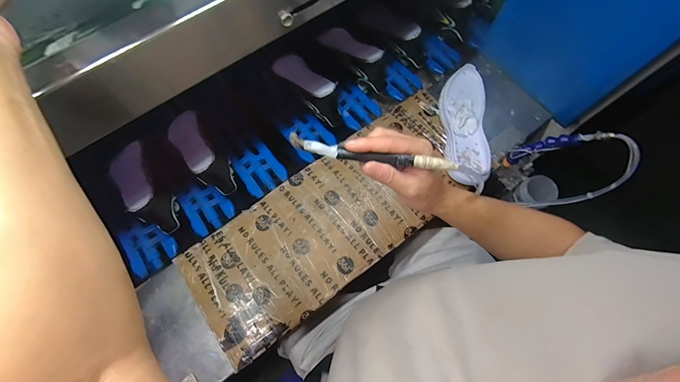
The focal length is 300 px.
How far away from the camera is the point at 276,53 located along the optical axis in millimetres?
735

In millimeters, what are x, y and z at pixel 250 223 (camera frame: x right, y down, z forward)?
(-181, 66, 610)

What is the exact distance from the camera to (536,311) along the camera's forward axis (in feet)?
0.861

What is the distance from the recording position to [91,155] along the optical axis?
2.040ft

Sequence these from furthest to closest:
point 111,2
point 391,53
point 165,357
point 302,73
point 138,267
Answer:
point 391,53 → point 302,73 → point 138,267 → point 165,357 → point 111,2

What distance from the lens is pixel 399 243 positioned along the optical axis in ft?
1.975

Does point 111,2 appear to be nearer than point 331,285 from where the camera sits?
Yes

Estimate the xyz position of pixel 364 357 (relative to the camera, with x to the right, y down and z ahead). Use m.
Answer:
(0.027, 0.183, 0.332)

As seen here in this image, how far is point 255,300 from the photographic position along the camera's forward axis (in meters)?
0.559

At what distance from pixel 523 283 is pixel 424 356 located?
0.116 meters

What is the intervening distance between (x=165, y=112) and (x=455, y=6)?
0.762 metres

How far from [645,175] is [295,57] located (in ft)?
3.396

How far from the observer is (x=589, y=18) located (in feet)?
2.152

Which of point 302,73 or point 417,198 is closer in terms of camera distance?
point 417,198

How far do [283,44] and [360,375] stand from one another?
0.703 m

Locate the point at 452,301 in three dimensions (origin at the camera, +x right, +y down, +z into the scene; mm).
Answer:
(119, 117, 321)

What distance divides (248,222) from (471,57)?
2.321 ft

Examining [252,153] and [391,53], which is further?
[391,53]

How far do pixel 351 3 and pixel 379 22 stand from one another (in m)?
0.088

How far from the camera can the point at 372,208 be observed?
623mm

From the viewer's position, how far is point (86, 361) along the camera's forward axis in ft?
0.632

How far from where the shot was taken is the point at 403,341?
0.311 m

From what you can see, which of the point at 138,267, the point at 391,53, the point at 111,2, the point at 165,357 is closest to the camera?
the point at 111,2
